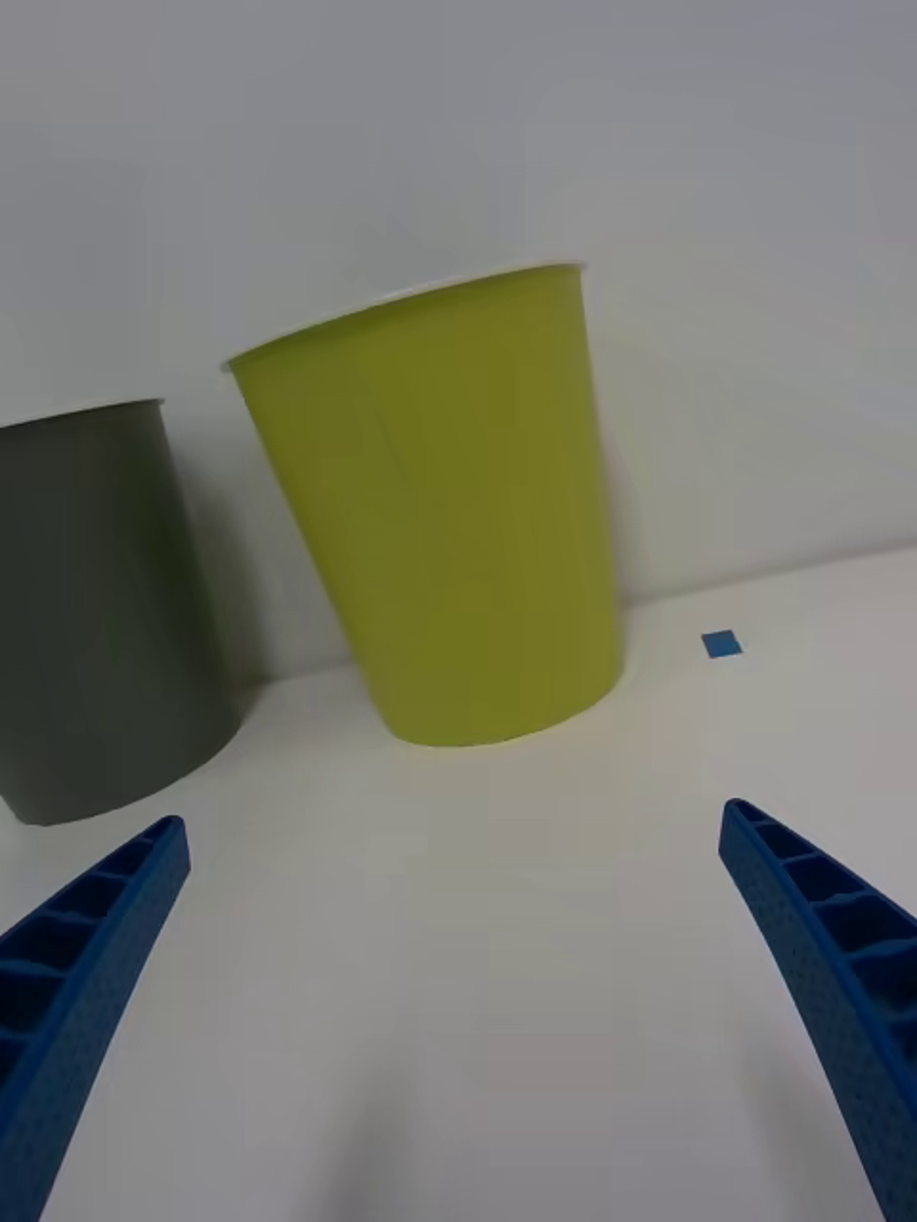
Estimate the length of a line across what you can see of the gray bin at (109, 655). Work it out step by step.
Actual span ≈ 22.8 cm
Edge pixels: (52, 419), (128, 801)
Span in pixels = √((128 - 52)² + (801 - 419)²) = 389 px
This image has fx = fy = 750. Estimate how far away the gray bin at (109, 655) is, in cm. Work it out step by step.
Distance from the camera = focal length × actual span / span in pixels = 750 × 22.8 / 389 = 44.0 cm
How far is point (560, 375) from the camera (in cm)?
37.0
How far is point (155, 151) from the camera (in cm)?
48.3
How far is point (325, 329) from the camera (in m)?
0.34
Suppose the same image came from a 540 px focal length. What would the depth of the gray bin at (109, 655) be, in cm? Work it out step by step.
Distance from the camera = focal length × actual span / span in pixels = 540 × 22.8 / 389 = 31.7 cm
